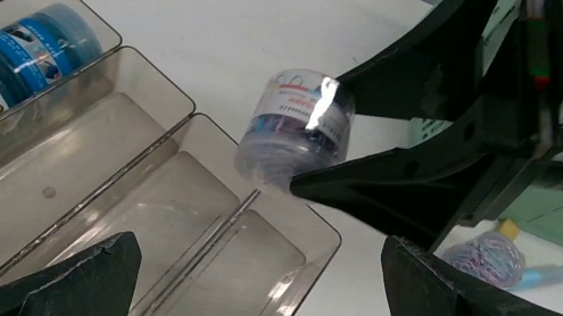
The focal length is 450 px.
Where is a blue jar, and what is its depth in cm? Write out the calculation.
Pixel: (51, 42)
Edge pixels: (21, 19), (53, 83)
Size in the image = sqrt((53 - 21)**2 + (83 - 19)**2) = 72 px
Real size ~ 5.1 cm
Distance from the camera = focal length * real size / size in the image = 450 * 5.1 / 72 = 31.9 cm
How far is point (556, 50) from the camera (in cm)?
16.1
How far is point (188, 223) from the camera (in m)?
0.378
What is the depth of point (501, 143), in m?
0.146
